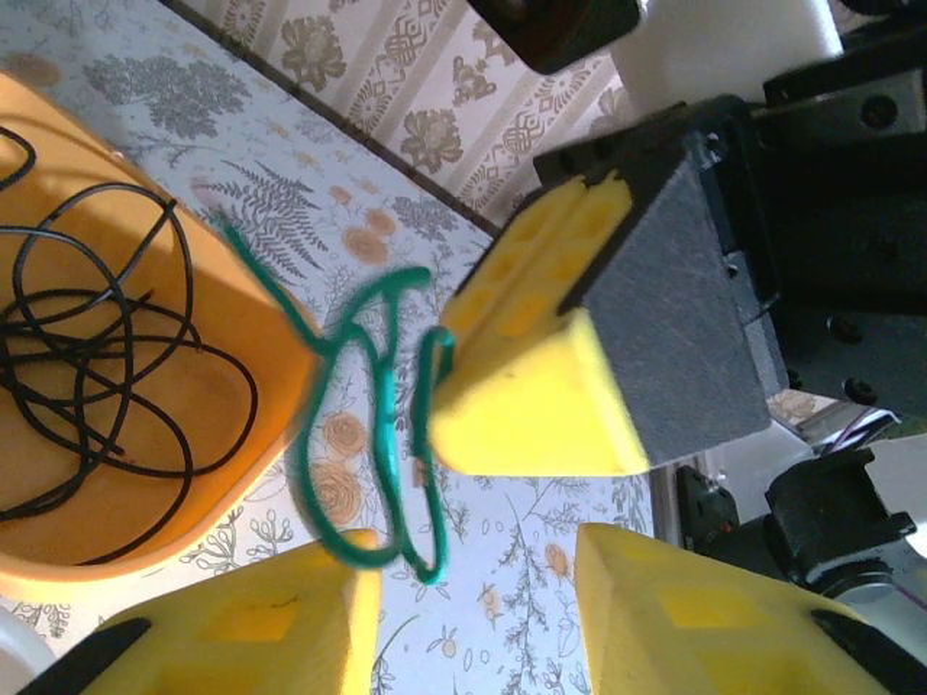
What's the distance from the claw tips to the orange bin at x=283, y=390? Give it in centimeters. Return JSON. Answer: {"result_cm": 22.6}
